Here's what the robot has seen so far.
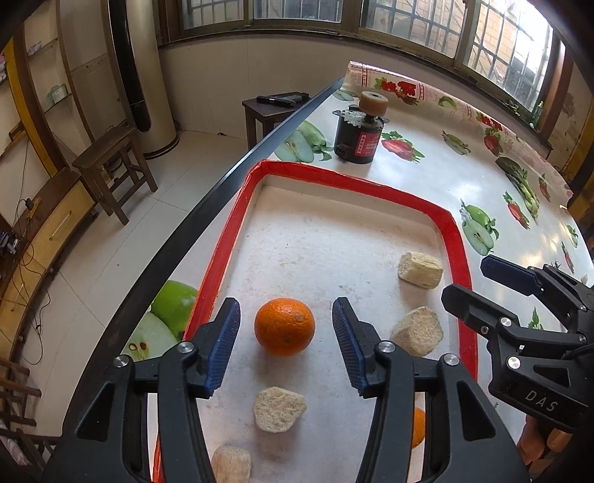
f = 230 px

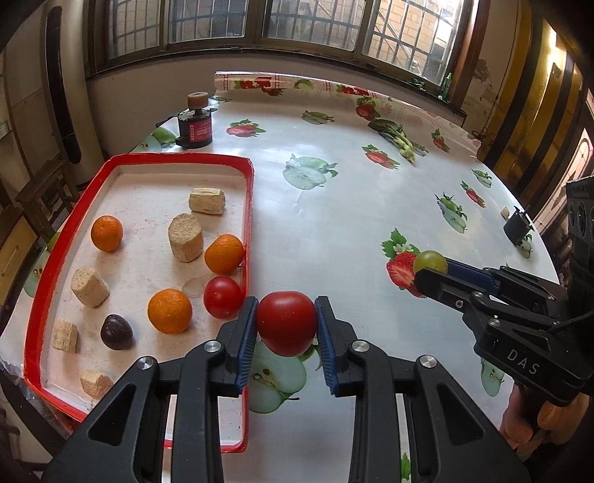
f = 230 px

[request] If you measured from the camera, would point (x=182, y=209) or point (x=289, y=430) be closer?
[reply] Point (x=289, y=430)
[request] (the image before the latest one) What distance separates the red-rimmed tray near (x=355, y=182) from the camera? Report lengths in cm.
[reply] 19.9 cm
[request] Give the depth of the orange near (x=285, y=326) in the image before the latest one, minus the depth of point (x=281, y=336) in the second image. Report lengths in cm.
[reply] 2.0 cm
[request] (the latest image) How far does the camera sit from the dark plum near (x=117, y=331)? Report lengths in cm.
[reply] 12.5 cm
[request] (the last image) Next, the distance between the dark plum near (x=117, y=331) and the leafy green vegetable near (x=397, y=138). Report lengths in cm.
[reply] 59.7 cm
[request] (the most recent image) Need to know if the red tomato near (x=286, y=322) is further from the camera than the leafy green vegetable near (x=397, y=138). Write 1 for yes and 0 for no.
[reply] 0
